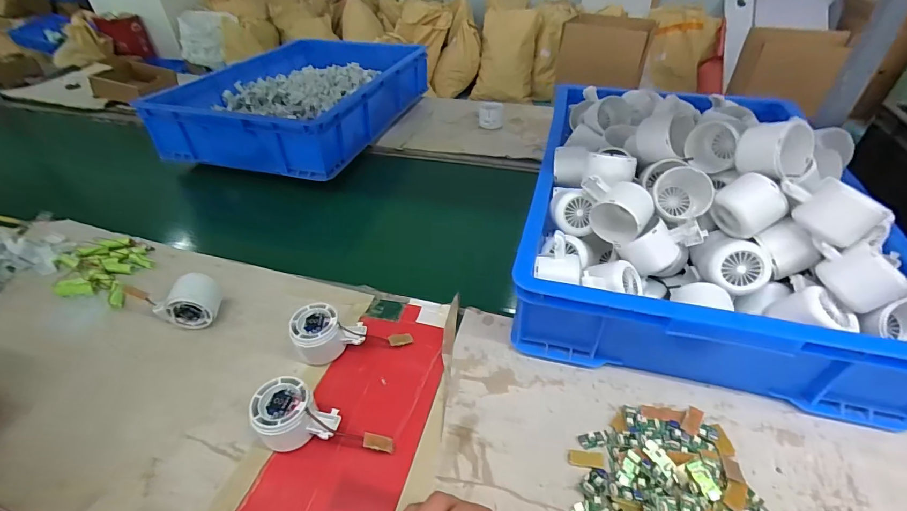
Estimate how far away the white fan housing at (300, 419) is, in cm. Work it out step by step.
Edges: (248, 417), (341, 417)
Real size ≈ 9.3 cm
Size in the image = 341 − 248 = 93 px
Focal length ≈ 410 px
Distance = focal length × real size ÷ size in the image = 410 × 9.3 ÷ 93 = 41.0 cm
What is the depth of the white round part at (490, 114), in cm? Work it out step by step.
Edges: (490, 102), (490, 129)
Real size ≈ 6.6 cm
Size in the image = 129 − 102 = 27 px
Distance = focal length × real size ÷ size in the image = 410 × 6.6 ÷ 27 = 100.2 cm
